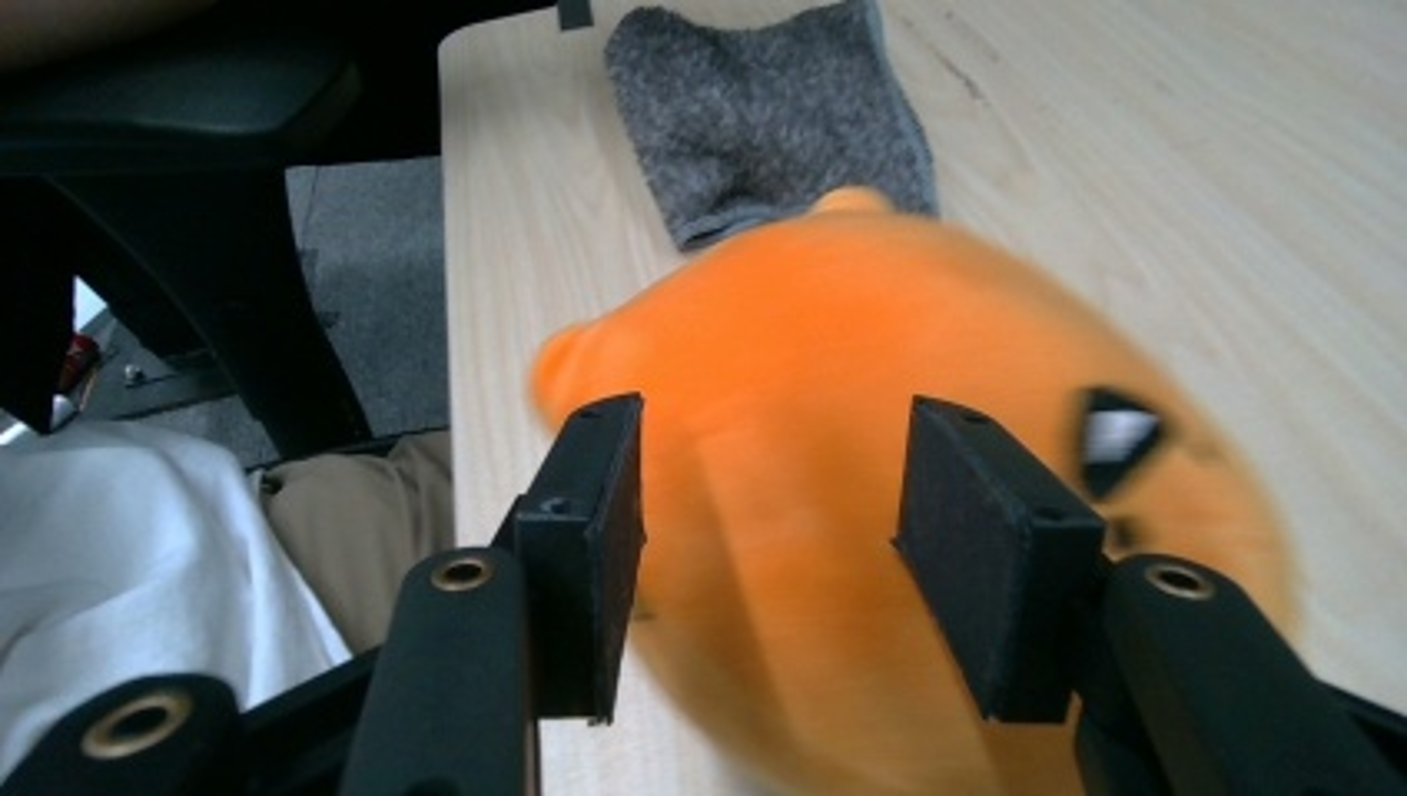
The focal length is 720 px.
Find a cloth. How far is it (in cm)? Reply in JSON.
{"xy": [768, 117], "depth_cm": 28.6}
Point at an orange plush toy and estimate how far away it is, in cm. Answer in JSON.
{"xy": [804, 333], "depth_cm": 13.4}
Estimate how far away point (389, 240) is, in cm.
141.3
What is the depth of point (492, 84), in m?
0.405
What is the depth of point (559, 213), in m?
0.327
